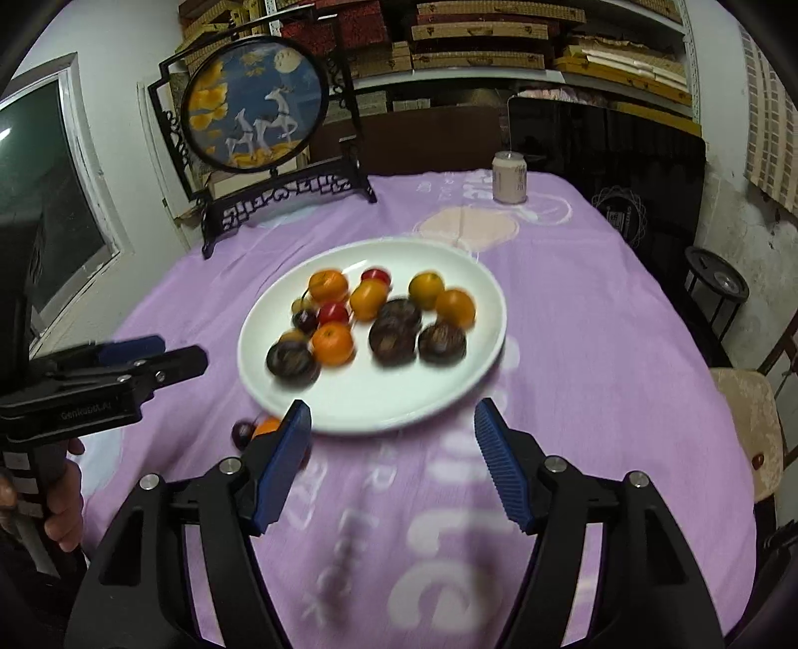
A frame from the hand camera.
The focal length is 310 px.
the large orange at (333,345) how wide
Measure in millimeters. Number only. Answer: 36
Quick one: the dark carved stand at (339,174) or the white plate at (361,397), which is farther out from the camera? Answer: dark carved stand
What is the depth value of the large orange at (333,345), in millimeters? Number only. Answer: 257
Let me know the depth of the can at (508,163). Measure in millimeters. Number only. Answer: 454
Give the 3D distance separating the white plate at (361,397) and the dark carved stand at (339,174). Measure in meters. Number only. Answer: 0.539
